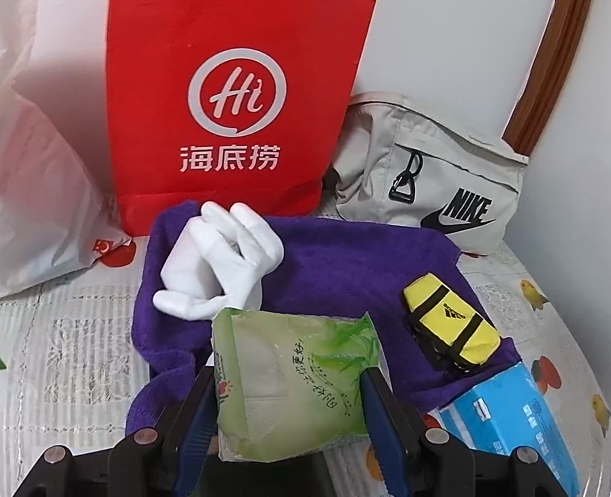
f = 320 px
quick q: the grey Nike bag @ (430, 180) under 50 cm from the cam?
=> yes
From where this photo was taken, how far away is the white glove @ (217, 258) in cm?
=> 21.5 cm
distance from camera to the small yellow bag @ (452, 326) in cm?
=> 27.4 cm
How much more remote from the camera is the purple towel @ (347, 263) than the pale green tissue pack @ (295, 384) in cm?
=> 24.9 cm
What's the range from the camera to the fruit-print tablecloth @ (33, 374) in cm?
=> 17.0 cm
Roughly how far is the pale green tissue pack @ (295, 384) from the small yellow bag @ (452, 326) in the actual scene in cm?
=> 22.5 cm
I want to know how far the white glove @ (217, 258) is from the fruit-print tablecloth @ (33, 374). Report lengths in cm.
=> 18.1 cm
